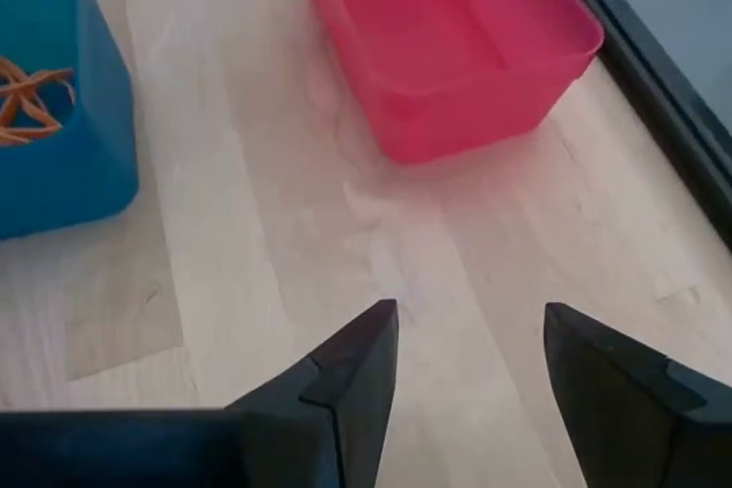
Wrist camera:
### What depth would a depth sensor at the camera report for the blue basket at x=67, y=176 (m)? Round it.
0.19

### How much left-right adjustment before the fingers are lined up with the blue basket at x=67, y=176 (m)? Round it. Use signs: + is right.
-0.17

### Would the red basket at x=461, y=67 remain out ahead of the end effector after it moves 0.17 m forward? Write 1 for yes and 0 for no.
1

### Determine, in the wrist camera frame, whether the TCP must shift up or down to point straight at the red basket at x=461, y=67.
up

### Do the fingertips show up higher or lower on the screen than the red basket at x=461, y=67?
lower

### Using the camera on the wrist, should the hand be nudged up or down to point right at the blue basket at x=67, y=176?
up

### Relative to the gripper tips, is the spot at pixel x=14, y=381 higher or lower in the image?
lower

